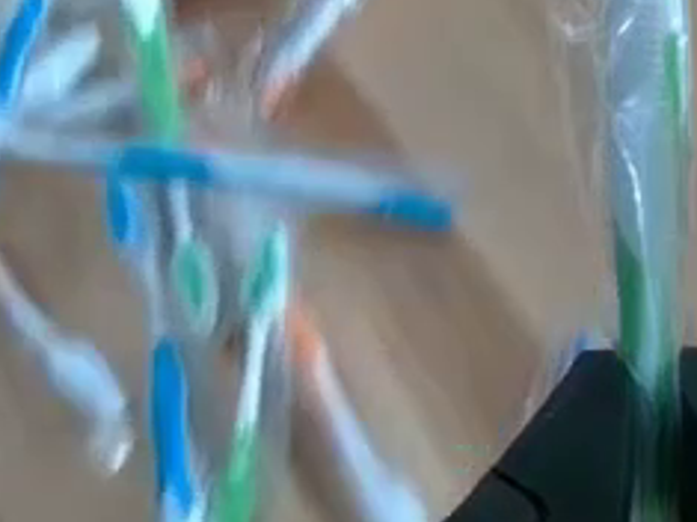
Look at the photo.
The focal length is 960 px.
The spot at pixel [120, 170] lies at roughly 345 millimeters from the camera.
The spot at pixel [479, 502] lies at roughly 69 millimeters from the camera.
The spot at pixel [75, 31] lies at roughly 382 millimeters from the camera.
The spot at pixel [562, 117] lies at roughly 327 millimeters from the camera.
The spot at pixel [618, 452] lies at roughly 75 millimeters from the camera.
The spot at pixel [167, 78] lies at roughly 363 millimeters from the camera.
